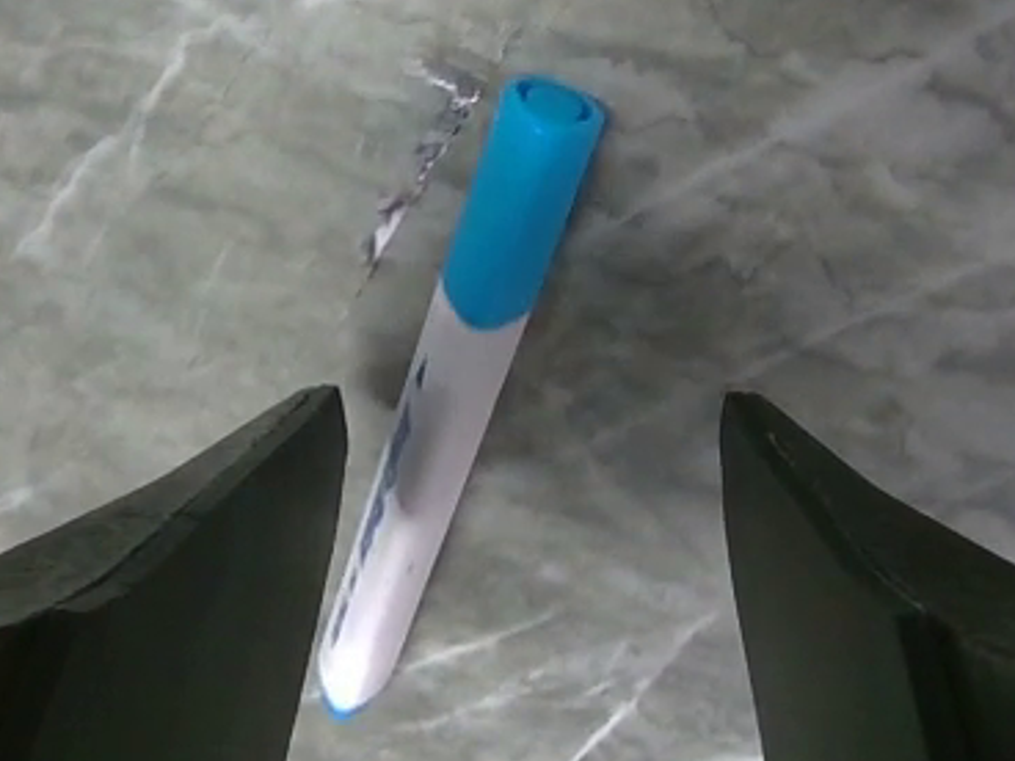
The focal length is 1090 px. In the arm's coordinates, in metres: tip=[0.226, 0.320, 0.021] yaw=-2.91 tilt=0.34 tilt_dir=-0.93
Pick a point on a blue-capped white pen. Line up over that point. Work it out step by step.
Blue-capped white pen: at (442, 387)
Spot straight below the gripper: (535, 384)
Gap right in the image ≈ -0.011 m
Gap up in the image ≈ 0.005 m
Image right, in the arm's axes = (cos(yaw), sin(yaw)) = (cos(-2.91), sin(-2.91)) = (-0.973, -0.230)
Image up, in the arm's axes = (-sin(yaw), cos(yaw)) = (0.230, -0.973)
Move = gap right × image right + gap up × image up = -0.011 × (-0.973, -0.230) + 0.005 × (0.230, -0.973) = (0.012, -0.002) m
New position = tip + move = (0.226, 0.320) + (0.012, -0.002) = (0.238, 0.318) m
Distance to move = √(0.012² + (-0.002)²) = 0.012 m
Lined up before moving (within 0.02 m)? 0.012 < 0.02, so yes
